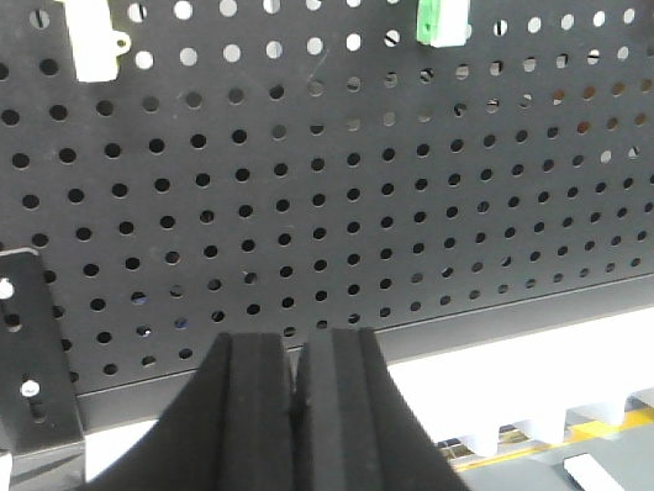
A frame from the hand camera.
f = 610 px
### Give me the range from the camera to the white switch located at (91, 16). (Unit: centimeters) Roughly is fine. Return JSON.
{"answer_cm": 19}

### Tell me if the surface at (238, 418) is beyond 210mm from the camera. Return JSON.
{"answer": false}

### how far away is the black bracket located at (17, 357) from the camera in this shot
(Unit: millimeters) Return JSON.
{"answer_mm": 239}

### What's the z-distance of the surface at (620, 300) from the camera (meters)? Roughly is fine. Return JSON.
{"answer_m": 0.34}

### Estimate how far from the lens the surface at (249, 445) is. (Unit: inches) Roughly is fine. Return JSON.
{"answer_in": 3}

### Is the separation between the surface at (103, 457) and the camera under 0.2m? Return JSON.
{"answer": false}

